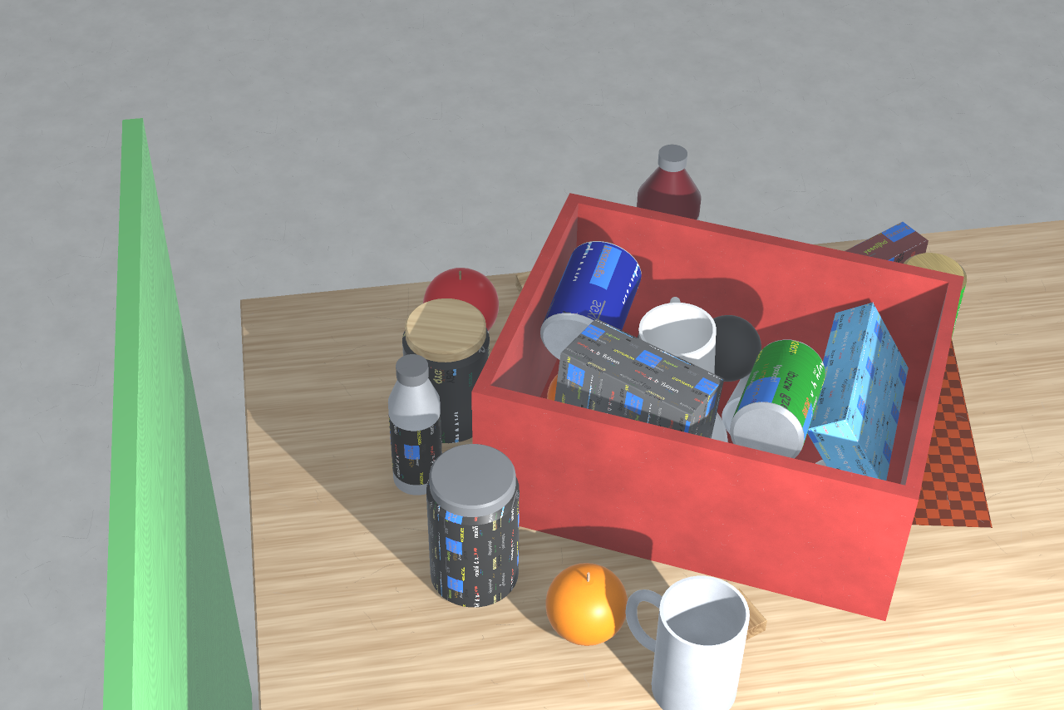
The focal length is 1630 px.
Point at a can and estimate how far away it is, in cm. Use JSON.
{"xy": [591, 293], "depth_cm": 156.4}
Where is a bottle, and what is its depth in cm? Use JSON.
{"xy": [414, 425], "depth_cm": 152.9}
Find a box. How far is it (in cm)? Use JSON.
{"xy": [859, 394], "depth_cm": 151.8}
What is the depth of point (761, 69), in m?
3.458
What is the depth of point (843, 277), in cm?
161.3
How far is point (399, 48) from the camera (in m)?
3.498
